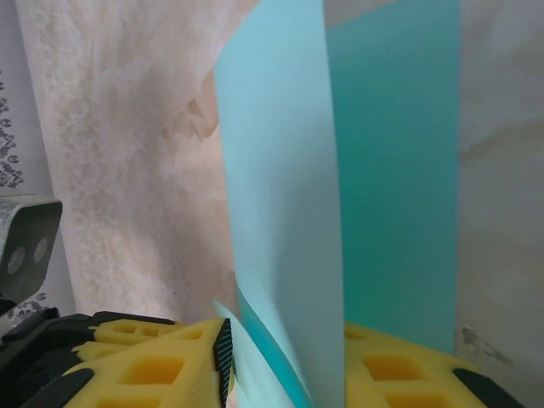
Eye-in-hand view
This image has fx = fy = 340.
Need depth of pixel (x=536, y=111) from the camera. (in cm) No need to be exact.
It's about 6cm away.
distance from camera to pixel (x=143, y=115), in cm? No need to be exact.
Around 21cm.
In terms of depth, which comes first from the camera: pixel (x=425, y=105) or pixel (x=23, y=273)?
Pixel (x=425, y=105) is nearer.
